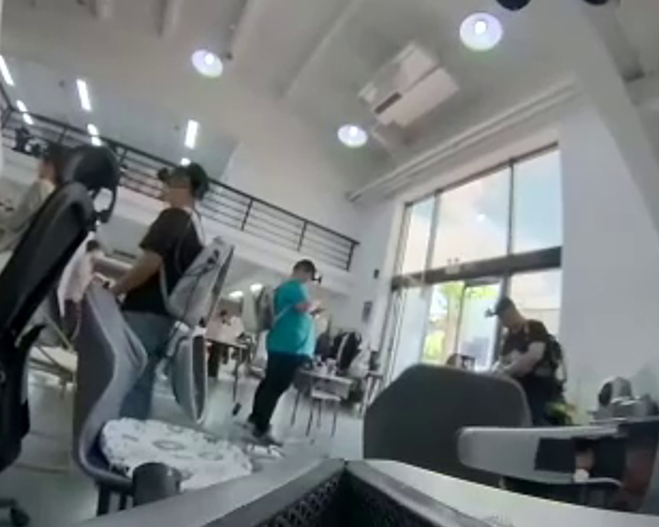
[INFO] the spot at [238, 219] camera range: 5.6 metres.
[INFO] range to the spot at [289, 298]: 2.5 metres.
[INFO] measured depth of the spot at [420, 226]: 5.8 metres.
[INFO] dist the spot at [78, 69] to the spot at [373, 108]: 4.8 metres.
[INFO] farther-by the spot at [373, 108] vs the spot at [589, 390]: 2.3 metres.
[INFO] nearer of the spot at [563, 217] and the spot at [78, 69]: The spot at [563, 217].
